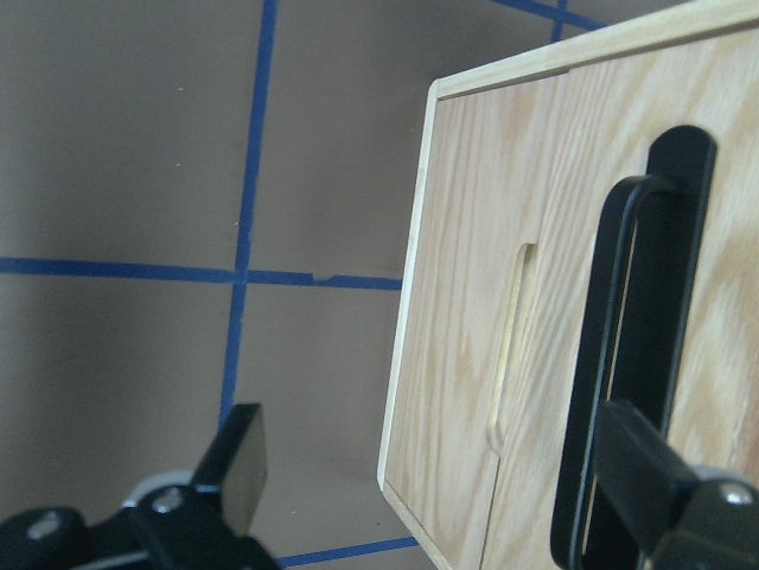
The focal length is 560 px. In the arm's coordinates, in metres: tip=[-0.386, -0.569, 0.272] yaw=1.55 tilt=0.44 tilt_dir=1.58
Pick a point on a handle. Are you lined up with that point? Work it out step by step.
Handle: pixel (655, 213)
Spot straight below the gripper: (255, 273)
Gap right in the image ≈ 0.118 m
Gap up in the image ≈ 0.051 m
Image right, in the arm's axes = (cos(yaw), sin(yaw)) = (cos(1.55), sin(1.55)) = (0.021, 1.000)
Image up, in the arm's axes = (-sin(yaw), cos(yaw)) = (-1.000, 0.021)
Move = gap right × image right + gap up × image up = 0.118 × (0.021, 1.000) + 0.051 × (-1.000, 0.021) = (-0.049, 0.119) m
Target = tip + move = (-0.386, -0.569) + (-0.049, 0.119) = (-0.435, -0.450) m
Length of the move = √((-0.049)² + 0.119²) = 0.129 m
Lined up (within 0.02 m)? 0.129 ≥ 0.02, so no
